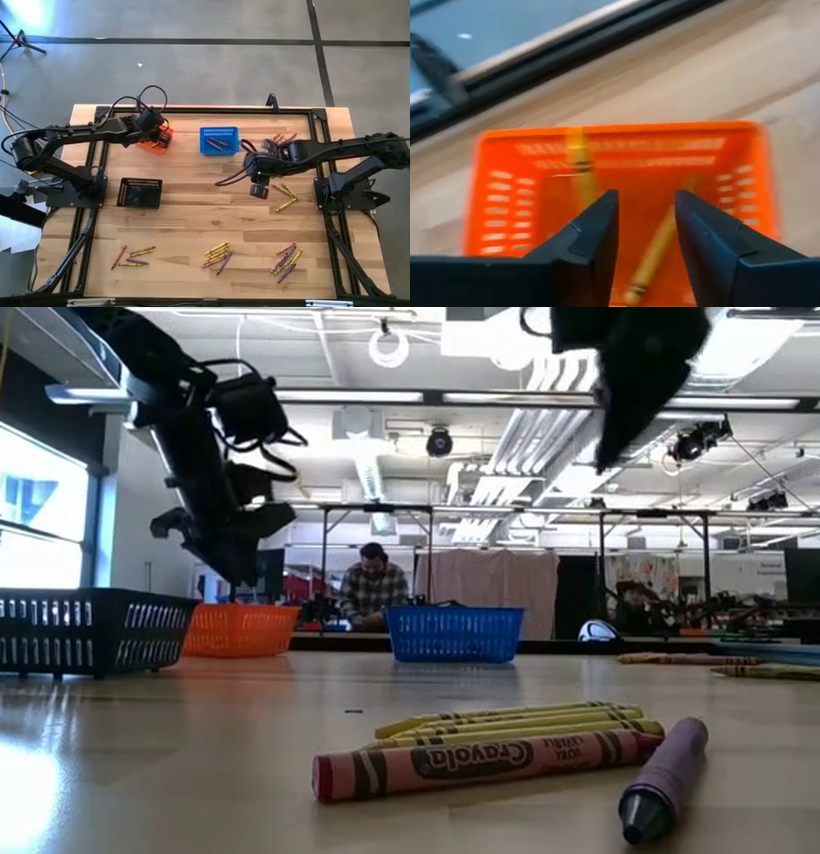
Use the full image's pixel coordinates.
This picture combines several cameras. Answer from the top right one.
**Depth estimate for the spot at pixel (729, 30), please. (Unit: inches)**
about 8.5 inches

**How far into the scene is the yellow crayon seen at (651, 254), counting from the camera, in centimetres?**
about 17.0 centimetres

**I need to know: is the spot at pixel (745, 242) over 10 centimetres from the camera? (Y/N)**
N

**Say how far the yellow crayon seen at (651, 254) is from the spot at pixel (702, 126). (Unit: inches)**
about 3.4 inches

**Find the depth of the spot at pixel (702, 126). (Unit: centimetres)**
about 13.8 centimetres

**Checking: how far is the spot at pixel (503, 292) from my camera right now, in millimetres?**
about 35 millimetres

